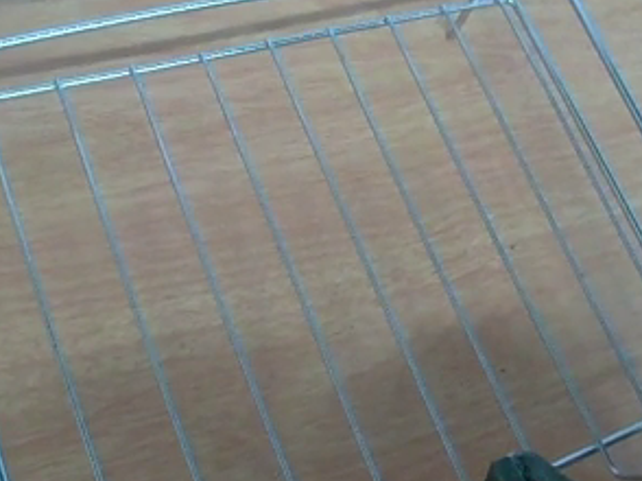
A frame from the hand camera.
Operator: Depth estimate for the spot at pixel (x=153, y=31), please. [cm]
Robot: Approximately 35 centimeters.
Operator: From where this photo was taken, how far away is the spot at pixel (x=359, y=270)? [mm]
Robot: Approximately 351 millimeters.
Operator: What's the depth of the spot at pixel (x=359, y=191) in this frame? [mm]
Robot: Approximately 364 millimeters.
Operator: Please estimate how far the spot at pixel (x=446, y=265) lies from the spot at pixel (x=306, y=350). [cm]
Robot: Approximately 8 centimeters.
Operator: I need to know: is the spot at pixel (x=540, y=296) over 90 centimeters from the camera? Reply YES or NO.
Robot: NO.
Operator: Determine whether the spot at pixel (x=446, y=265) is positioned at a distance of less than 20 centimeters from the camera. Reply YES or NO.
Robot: NO.
